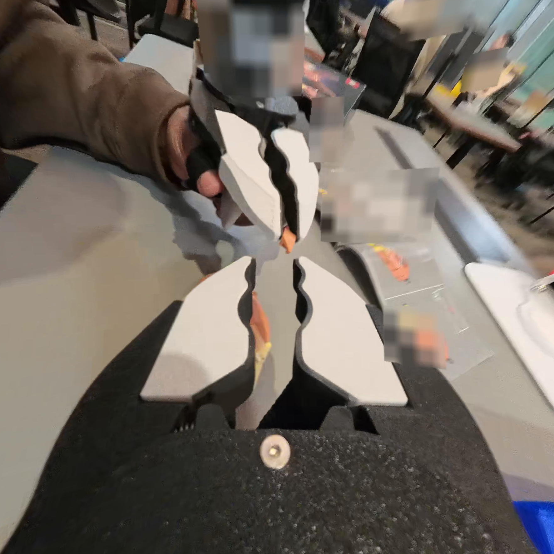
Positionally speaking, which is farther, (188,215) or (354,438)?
(188,215)

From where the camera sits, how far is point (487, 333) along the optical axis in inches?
12.63

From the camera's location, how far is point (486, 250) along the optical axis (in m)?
0.457

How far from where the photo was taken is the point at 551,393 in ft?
0.946

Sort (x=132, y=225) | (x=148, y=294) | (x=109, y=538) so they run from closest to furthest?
(x=109, y=538) → (x=148, y=294) → (x=132, y=225)

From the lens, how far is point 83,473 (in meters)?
0.049

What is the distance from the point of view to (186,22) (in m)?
1.646

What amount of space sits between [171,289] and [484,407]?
324mm

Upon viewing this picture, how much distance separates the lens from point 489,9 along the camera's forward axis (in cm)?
483.3

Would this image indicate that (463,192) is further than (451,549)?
Yes

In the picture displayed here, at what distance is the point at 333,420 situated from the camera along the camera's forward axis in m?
0.059

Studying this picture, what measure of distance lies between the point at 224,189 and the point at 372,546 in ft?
0.577

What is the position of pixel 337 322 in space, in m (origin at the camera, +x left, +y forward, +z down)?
(-0.021, 0.087, 0.016)

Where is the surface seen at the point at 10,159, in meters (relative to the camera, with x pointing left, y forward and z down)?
(0.307, 0.286, -0.135)

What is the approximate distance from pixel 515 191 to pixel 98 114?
508.9 cm

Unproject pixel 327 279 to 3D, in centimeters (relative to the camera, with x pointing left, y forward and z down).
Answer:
(-2.2, 11.0, 0.1)

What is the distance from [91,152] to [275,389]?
303 mm

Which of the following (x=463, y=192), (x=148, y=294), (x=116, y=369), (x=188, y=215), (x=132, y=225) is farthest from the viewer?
(x=463, y=192)

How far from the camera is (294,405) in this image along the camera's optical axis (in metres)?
0.194

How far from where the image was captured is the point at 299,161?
0.548 ft

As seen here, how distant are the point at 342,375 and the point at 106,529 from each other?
0.183 feet

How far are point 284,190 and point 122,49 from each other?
117.89 inches

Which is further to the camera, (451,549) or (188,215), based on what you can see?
(188,215)
